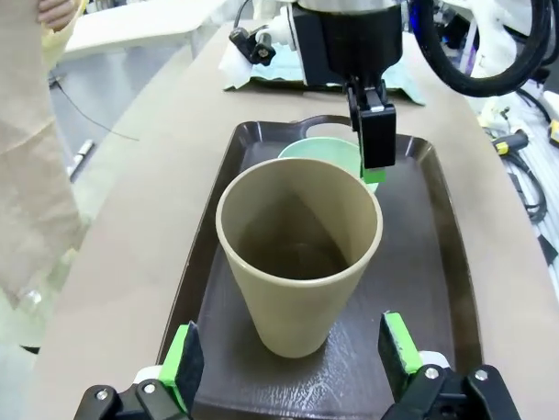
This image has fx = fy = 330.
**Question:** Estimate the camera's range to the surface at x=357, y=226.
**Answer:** 202 millimetres

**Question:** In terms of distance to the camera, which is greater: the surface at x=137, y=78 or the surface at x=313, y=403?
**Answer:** The surface at x=137, y=78

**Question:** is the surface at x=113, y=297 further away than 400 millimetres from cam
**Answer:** Nope

